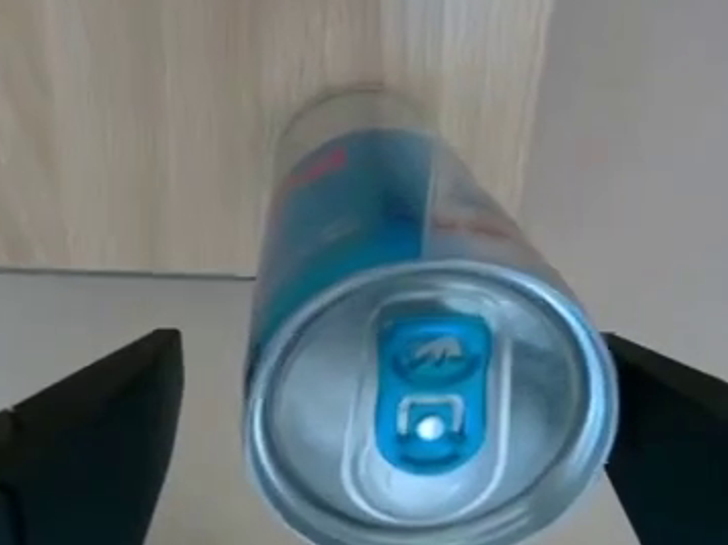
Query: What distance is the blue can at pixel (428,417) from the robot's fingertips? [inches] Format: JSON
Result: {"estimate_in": 0.9}
